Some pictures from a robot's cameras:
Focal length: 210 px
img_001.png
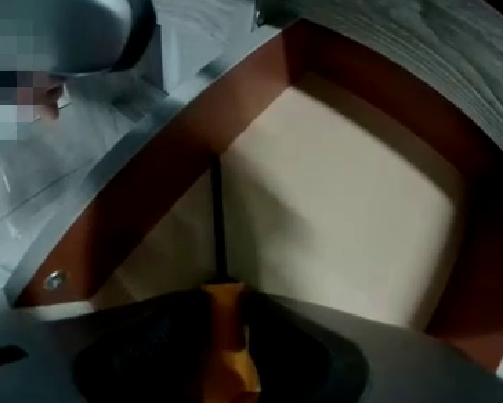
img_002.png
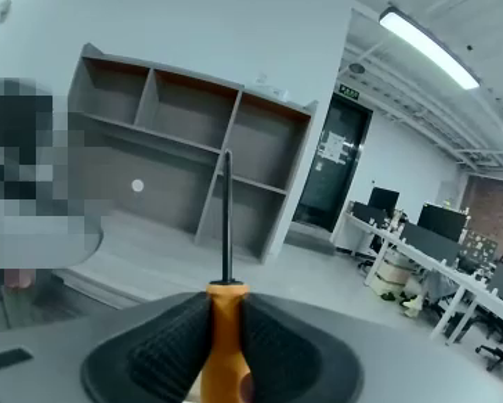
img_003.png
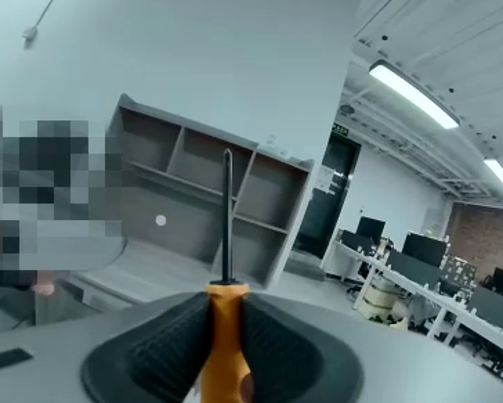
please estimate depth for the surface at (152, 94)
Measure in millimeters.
Approx. 859 mm

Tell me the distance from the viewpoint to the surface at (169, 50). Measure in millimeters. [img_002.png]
Approx. 668 mm

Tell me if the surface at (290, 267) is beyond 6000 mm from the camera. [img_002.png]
No

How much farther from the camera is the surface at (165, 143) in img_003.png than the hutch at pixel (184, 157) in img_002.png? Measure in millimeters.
130 mm

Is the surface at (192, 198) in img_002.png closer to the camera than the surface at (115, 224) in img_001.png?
No

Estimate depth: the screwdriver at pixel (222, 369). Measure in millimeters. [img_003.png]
Approx. 105 mm

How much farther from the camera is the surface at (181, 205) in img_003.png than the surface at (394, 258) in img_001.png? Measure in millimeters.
822 mm

